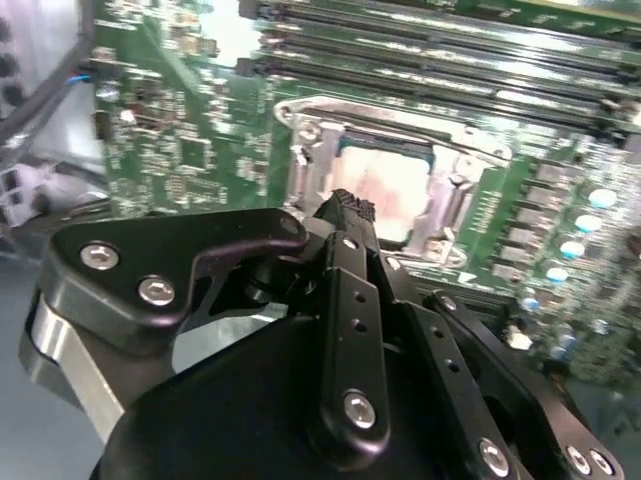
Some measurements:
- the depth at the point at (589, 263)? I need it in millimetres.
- 188 millimetres
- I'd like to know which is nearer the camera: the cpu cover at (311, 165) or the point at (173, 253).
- The point at (173, 253)
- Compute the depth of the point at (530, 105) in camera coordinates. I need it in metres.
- 0.157 metres
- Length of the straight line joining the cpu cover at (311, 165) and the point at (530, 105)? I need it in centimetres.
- 9.3 centimetres
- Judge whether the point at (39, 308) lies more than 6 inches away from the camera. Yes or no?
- No
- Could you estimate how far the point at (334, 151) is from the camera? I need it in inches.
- 6.9 inches
